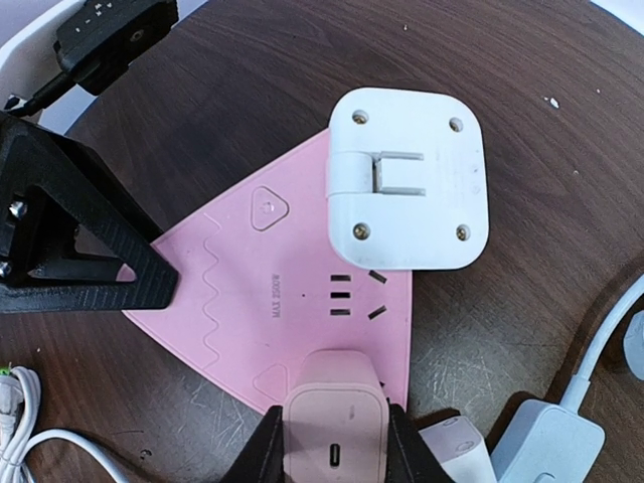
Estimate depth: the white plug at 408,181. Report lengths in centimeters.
Roughly 11.1 centimeters from the viewpoint.

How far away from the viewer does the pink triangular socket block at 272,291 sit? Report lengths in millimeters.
Around 122 millimeters.

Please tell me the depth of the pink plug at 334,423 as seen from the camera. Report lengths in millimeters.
Somewhere near 78 millimeters.

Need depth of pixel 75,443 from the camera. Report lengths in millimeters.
Pixel 75,443 sits about 177 millimeters away.

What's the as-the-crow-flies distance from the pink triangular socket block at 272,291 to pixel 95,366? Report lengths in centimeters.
My estimate is 18.3 centimeters.

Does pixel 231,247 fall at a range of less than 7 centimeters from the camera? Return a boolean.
false

